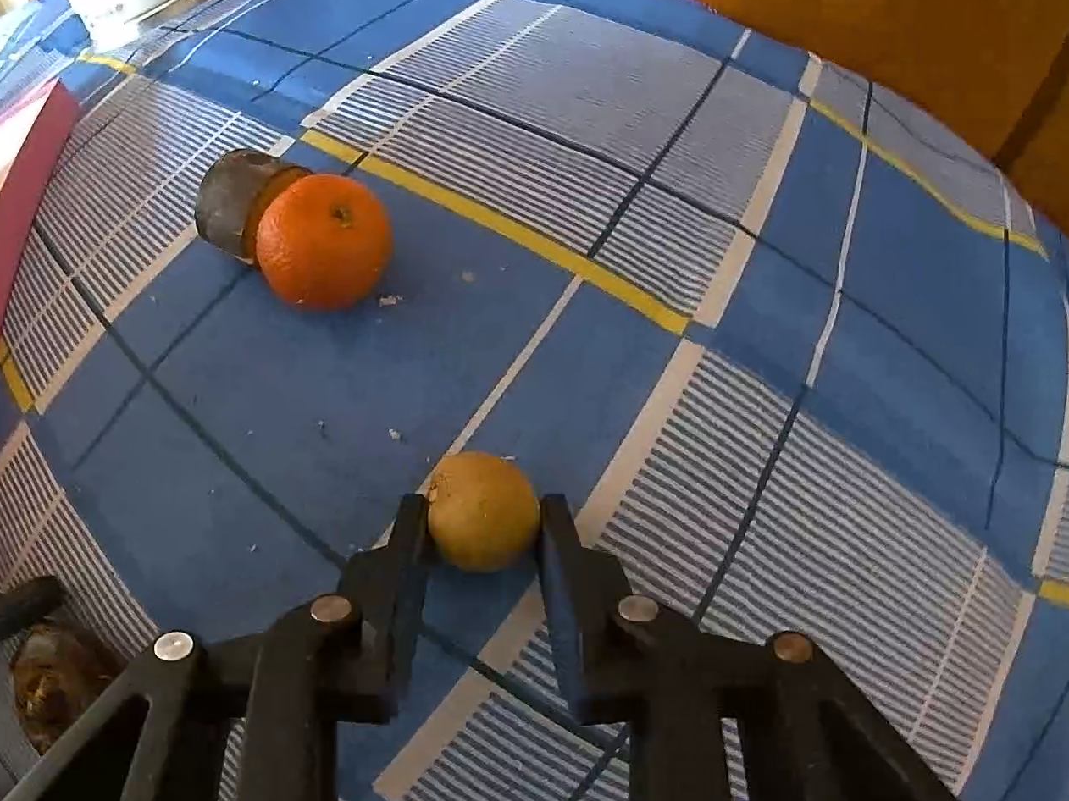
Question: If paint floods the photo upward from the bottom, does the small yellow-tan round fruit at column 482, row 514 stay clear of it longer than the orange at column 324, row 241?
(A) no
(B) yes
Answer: A

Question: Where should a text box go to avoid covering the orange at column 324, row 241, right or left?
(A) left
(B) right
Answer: B

